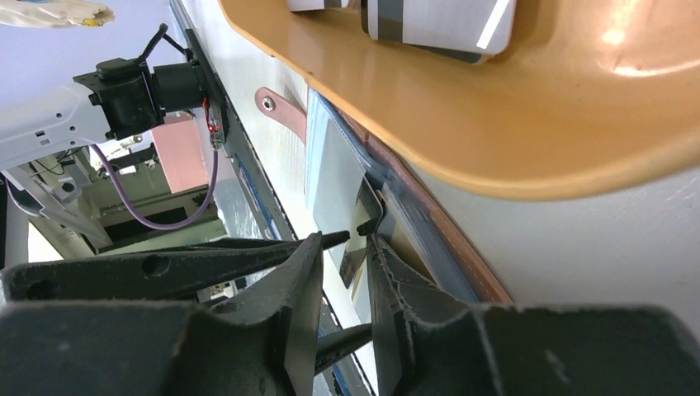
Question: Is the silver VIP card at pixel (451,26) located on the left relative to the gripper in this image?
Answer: no

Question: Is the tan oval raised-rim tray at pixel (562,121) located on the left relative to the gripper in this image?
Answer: no

